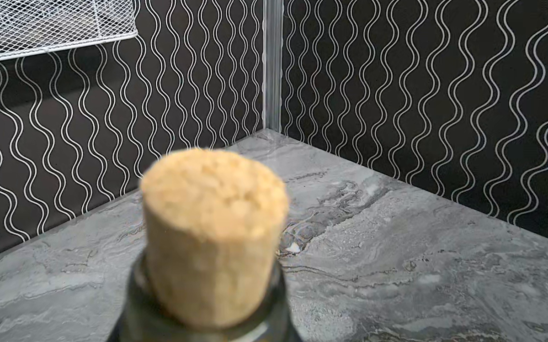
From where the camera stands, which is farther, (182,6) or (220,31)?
(220,31)

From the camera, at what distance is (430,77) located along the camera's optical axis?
628mm

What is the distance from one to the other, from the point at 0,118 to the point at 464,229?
0.75 m

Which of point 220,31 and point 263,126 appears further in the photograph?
point 263,126

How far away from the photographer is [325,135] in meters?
0.84

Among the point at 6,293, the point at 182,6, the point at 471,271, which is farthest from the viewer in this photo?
the point at 182,6

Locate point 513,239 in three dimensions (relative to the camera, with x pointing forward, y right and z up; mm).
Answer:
(556, 339, -86)

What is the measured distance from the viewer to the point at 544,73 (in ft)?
1.74

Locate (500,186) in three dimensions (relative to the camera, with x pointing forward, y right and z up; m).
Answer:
(0.640, 0.381, -0.017)

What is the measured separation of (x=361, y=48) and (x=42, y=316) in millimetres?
715

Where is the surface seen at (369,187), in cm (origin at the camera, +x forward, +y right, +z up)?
(64.4, 17.1, -2.3)

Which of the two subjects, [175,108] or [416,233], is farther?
[175,108]

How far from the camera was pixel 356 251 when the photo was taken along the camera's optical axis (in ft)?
1.68

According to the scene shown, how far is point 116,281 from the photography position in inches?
16.63

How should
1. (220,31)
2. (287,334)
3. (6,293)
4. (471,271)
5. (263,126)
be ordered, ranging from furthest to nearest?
(263,126)
(220,31)
(471,271)
(6,293)
(287,334)

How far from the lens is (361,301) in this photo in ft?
1.46

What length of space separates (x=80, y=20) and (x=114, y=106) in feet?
0.77

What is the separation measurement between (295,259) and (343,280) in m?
0.07

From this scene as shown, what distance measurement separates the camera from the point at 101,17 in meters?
0.35

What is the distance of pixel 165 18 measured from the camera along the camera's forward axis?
0.57 metres

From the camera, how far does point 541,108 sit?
554 mm

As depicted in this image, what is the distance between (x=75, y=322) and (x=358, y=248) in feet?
1.32

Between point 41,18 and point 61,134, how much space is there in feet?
0.80
